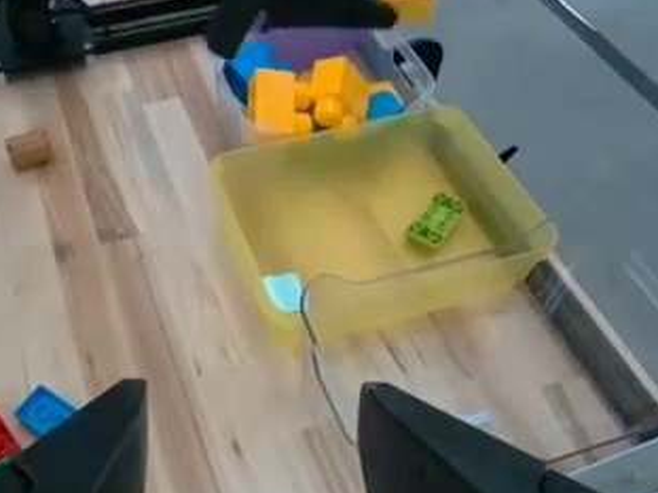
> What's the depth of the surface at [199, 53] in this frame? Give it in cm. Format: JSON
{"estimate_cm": 83.6}
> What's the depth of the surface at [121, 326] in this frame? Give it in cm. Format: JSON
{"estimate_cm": 57.4}
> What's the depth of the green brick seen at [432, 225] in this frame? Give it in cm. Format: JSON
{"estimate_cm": 66.9}
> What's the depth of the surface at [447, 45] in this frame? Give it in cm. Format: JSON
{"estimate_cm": 243.2}
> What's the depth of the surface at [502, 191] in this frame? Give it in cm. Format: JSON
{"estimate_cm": 67.1}
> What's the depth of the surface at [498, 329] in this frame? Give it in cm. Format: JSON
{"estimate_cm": 63.1}
